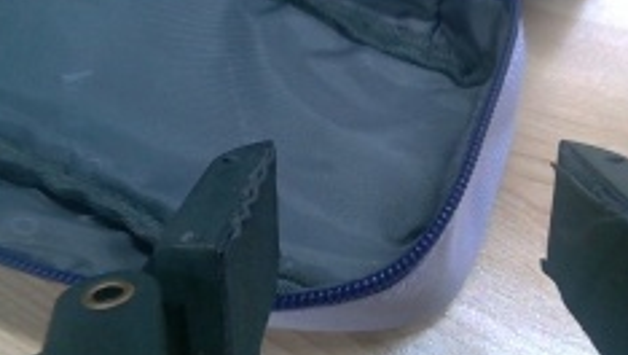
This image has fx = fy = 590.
how far between the spot at [403, 332] and the spot at [207, 57]
(Unit: centimeters)
10.4 cm

depth check: the spot at [138, 36] vs the spot at [390, 178], which is farther
the spot at [138, 36]

how far away is the spot at [207, 57] from the camera in this shot
(Unit: centimeters)
18.9 cm

Measure the straight-line distance from the spot at [138, 36] to the spot at [548, 44]. (Unit: centimeters)
13.7 cm

I need the actual distance from the spot at [597, 316] to the spot at [471, 55], not the on-screen one. (Unit: centimeters)
11.1 cm

Need depth of the spot at [403, 332] from the camera. (Unit: centimeters)
15.0 cm

